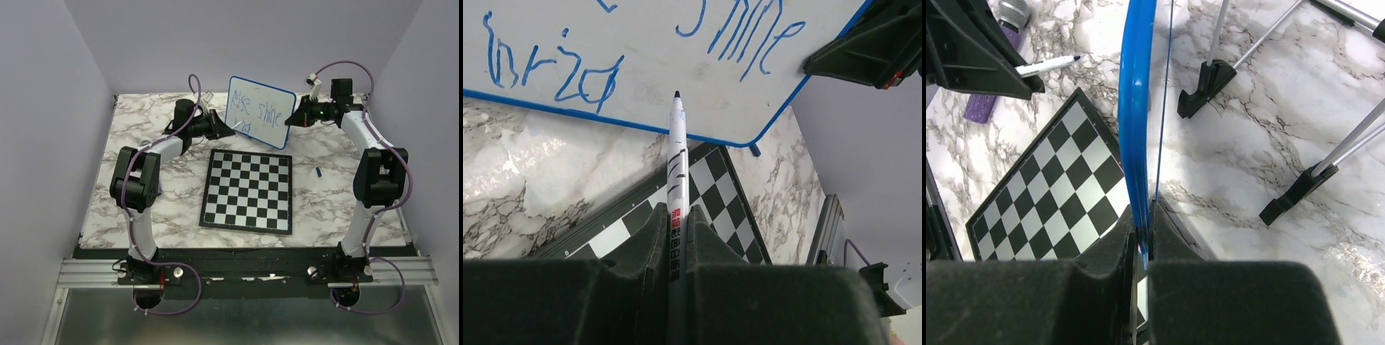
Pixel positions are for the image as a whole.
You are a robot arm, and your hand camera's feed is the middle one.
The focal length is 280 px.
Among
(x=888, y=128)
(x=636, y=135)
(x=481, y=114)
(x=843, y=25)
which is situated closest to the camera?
(x=481, y=114)

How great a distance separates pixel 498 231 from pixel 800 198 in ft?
1.873

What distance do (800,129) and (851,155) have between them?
0.142 meters

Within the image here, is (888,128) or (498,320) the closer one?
(498,320)

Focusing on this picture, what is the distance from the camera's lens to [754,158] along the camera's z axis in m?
0.492

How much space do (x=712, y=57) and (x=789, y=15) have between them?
0.211ft

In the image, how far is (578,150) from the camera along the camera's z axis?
0.250 m

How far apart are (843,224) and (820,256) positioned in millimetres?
229

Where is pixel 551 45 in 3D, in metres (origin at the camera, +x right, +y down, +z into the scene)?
(-0.085, -0.076, 0.172)

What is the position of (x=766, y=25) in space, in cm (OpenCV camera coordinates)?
(5.5, -11.0, 21.1)

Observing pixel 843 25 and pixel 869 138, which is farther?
pixel 869 138

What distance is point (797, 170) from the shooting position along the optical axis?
2.081 ft

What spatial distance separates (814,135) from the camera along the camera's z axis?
0.723m

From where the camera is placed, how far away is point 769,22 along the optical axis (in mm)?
210

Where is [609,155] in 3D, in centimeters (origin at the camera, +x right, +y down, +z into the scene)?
(-8.0, -1.7, 27.4)

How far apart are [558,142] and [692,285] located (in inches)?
9.31

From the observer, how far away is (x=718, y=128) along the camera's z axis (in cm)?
28.0

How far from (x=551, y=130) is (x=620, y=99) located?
6.6 centimetres

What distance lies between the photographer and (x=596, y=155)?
26.2cm

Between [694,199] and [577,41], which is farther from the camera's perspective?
[694,199]

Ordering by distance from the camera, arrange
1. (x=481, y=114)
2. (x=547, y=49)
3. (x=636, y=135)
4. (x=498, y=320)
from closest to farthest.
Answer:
(x=498, y=320)
(x=547, y=49)
(x=481, y=114)
(x=636, y=135)

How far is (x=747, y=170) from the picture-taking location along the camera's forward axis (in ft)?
1.526

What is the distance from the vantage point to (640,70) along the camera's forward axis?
0.677 feet
